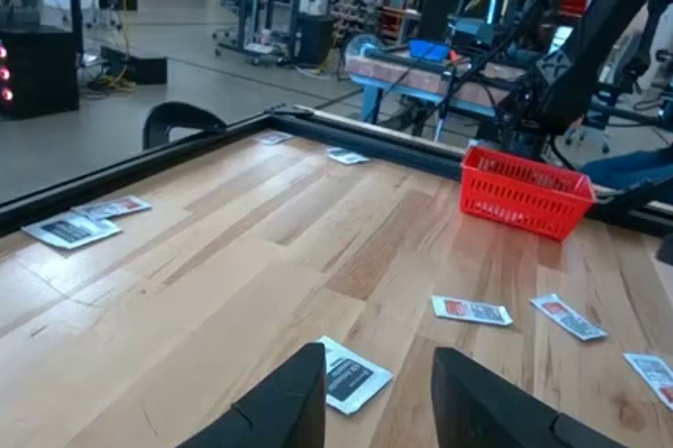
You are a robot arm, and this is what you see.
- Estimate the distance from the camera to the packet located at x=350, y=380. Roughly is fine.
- 32 cm
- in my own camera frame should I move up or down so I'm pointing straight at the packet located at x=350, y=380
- down
